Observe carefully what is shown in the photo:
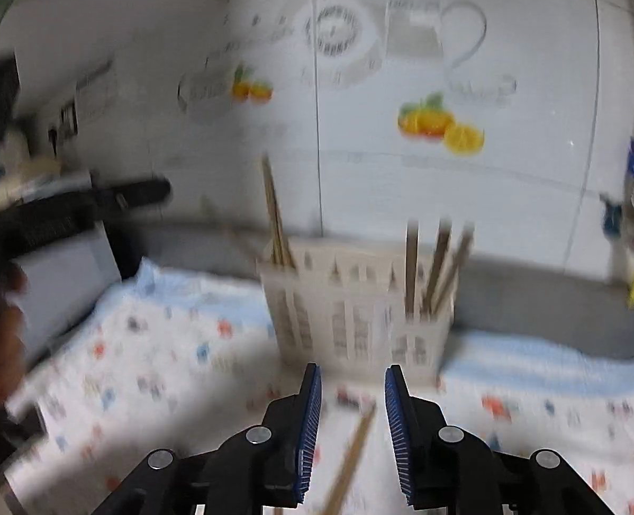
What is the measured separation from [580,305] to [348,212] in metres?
0.337

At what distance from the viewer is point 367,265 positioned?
0.346m

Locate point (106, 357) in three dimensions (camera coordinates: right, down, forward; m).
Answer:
(-0.332, 0.142, 0.412)

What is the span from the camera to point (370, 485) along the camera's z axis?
24.1 cm

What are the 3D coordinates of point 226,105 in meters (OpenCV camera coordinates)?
(-0.132, -0.217, 0.416)

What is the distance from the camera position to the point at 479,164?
12.93 inches

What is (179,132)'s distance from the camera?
18.35 inches

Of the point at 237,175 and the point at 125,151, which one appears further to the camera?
the point at 125,151

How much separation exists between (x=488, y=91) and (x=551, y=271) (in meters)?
0.234

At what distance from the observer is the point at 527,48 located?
0.793 feet

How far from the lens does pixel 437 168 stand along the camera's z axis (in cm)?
35.1

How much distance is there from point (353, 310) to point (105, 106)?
0.621m

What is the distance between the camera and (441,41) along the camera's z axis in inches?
11.04

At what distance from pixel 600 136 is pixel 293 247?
383mm

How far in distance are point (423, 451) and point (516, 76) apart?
14.38 inches

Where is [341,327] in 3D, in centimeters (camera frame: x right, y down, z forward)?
(2.4, 6.9, 31.8)

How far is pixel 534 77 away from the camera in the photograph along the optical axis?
254mm

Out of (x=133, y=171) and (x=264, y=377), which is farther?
(x=133, y=171)

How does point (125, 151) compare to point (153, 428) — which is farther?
point (125, 151)

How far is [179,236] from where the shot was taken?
1.745 ft

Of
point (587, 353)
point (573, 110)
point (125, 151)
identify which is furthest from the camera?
point (125, 151)

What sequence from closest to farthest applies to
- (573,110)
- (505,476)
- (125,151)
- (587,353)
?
(505,476) < (573,110) < (587,353) < (125,151)

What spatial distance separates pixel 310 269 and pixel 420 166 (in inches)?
6.94
